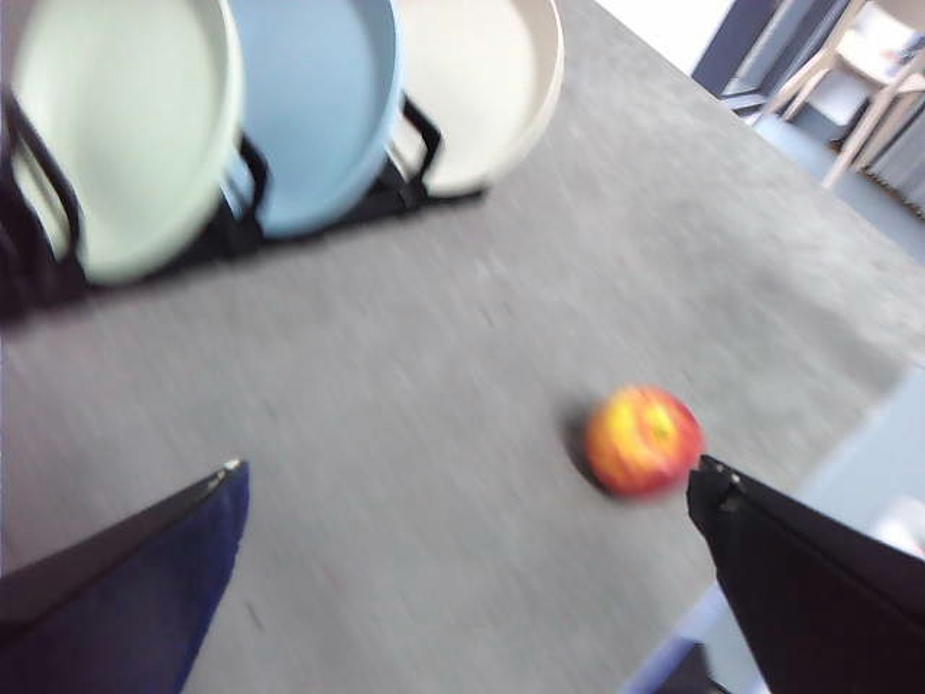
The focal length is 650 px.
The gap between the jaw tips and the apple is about thirty-one centimetres.
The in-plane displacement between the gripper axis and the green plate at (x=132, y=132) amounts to twenty-two centimetres to the left and five centimetres up.
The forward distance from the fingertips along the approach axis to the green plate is thirty-three centimetres.
